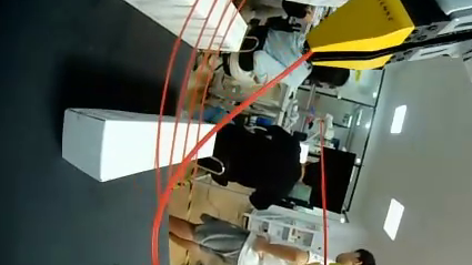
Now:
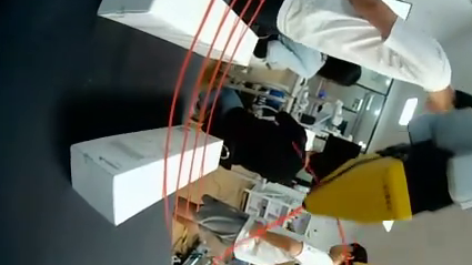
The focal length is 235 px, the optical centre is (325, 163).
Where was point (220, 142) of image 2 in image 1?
[214, 127]
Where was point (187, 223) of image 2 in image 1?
[187, 245]
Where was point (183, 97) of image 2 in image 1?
[175, 85]
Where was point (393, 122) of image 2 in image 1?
[385, 132]
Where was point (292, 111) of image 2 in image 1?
[284, 125]
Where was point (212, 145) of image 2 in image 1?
[206, 126]
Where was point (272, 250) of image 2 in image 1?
[277, 262]
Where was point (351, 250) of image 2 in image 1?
[358, 255]
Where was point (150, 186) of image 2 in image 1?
[141, 148]
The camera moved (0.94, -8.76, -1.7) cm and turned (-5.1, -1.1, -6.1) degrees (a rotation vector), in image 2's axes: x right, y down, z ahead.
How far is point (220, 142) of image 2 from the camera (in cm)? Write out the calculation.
In image 1: (214, 127)
Lens distortion: too large to triangulate
Depth by eye ≈ 41.6 cm
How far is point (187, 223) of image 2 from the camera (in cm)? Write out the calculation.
In image 1: (187, 245)
Lens distortion: too large to triangulate
Depth by eye ≈ 142.7 cm
